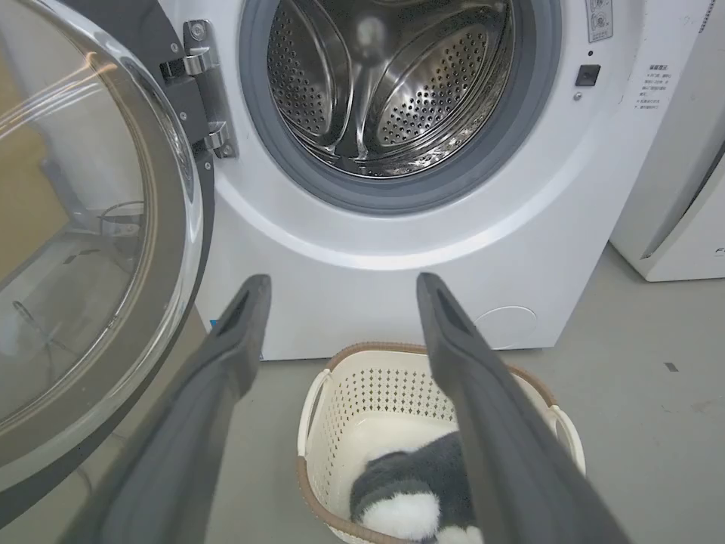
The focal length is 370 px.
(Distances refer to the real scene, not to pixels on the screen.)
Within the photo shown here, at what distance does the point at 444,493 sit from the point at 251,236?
0.38 metres

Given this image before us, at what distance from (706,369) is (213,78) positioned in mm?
915

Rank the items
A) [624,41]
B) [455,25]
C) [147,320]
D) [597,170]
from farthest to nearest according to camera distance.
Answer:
[455,25] > [597,170] > [624,41] > [147,320]

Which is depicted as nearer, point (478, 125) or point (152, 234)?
point (152, 234)

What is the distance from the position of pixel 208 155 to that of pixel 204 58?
95 millimetres

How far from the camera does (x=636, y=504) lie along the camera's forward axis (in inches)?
19.76

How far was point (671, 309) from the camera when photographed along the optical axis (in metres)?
0.77

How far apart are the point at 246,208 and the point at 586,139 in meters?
0.42

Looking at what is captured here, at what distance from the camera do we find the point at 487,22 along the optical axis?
2.030 ft

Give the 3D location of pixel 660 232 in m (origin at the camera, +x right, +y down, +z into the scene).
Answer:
(0.631, -0.084, 0.776)

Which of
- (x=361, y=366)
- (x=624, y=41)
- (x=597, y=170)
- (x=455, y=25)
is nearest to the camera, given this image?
(x=624, y=41)

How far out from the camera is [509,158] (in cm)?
45.3

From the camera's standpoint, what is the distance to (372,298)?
0.57m

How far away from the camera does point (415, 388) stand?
22.32 inches

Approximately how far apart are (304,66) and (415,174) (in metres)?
0.38

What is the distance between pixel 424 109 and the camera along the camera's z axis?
72.1 centimetres

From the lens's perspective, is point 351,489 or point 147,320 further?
point 351,489

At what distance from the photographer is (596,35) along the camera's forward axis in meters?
0.37

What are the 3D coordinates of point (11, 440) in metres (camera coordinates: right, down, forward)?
(-0.227, 0.110, 0.223)

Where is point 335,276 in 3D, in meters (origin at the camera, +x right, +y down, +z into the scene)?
(-0.040, 0.007, 0.537)

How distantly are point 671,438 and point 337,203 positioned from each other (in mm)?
627

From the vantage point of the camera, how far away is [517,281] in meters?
0.56
